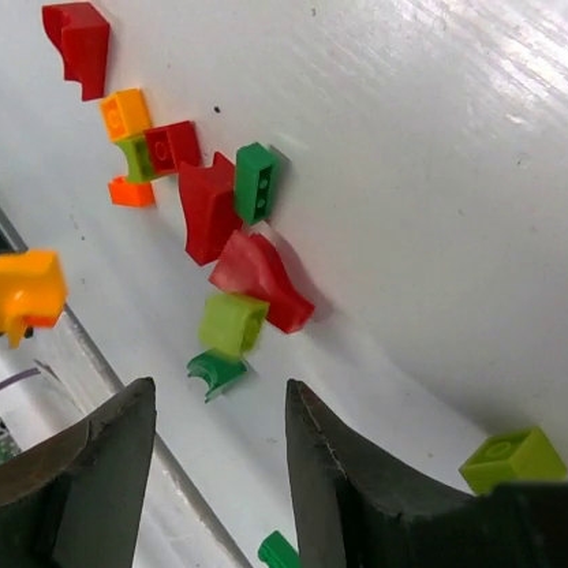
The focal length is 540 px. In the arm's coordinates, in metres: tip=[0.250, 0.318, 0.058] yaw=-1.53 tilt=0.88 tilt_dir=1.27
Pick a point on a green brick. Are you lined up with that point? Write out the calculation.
Green brick: at (516, 456)
Where the gripper would land if lowered straight down: (329, 327)
Offset right in the picture ~ 0.067 m
Offset up in the picture ~ 0.003 m
Picture right, in the arm's axes = (cos(yaw), sin(yaw)) = (cos(-1.53), sin(-1.53)) = (0.041, -0.999)
Picture up, in the arm's axes = (-sin(yaw), cos(yaw)) = (0.999, 0.041)
Move = offset right * picture right + offset up * picture up = 0.067 * (0.041, -0.999) + 0.003 * (0.999, 0.041) = (0.006, -0.067) m
New position = tip + move = (0.250, 0.318) + (0.006, -0.067) = (0.256, 0.251) m
Length of the move = sqrt(0.006**2 + (-0.067)**2) = 0.067 m
Lined up (within 0.02 m)? 0.067 >= 0.02, so no
